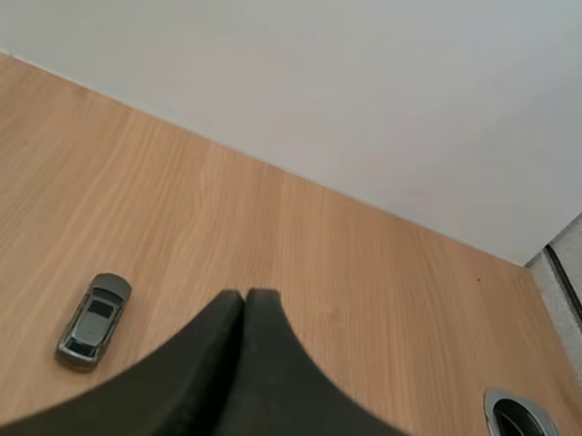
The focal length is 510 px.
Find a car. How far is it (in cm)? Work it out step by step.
Position in the image: (87, 335)
Opposite edges: (71, 367), (117, 275)
Span in the image = sqrt((117 - 71)**2 + (367 - 275)**2) = 103 px
Actual span ~ 6.4 cm
Depth = focal length * actual span / span in the image = 510 * 6.4 / 103 = 31.7 cm
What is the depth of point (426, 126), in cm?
50.8
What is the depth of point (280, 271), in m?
0.43
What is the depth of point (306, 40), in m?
0.46
